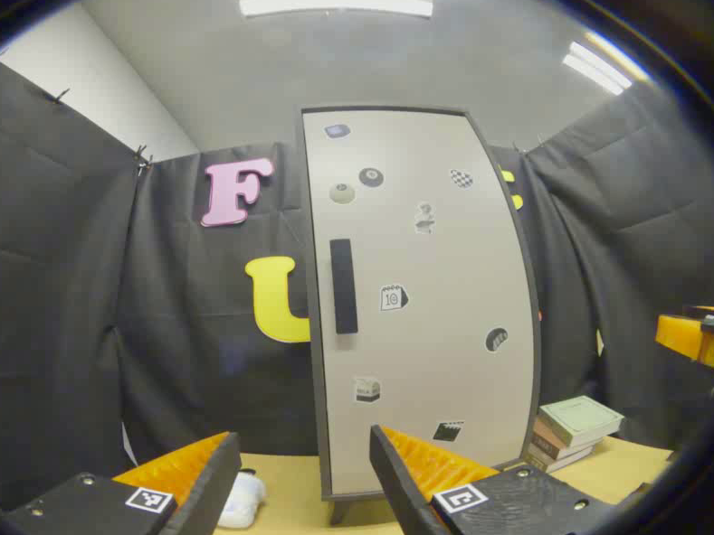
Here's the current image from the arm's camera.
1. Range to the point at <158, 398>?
820 millimeters.
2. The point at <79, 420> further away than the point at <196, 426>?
No.
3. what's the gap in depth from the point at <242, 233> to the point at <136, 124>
513 millimeters.
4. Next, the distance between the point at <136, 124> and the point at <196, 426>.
2557 millimeters.
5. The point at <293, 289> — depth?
1020 millimeters.
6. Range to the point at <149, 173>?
1148 millimeters.
